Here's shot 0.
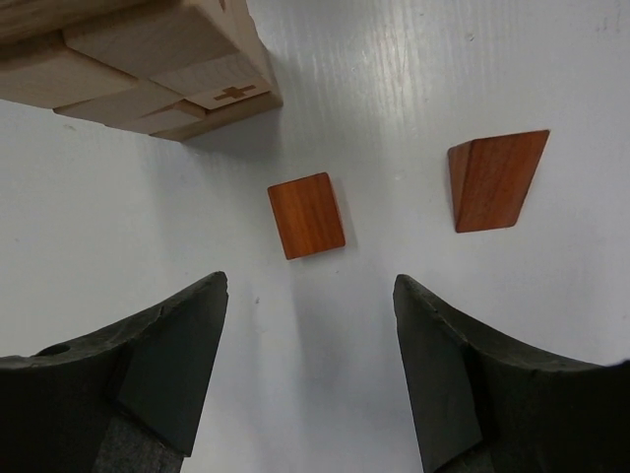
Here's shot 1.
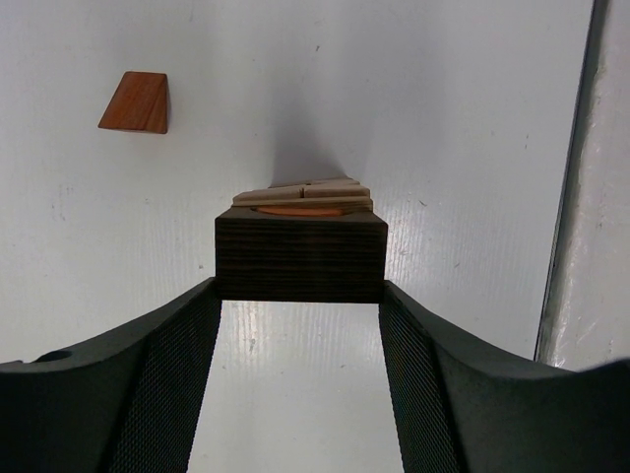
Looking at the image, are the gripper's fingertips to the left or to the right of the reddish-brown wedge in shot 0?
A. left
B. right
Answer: A
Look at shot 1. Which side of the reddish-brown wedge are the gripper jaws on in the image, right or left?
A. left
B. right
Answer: B
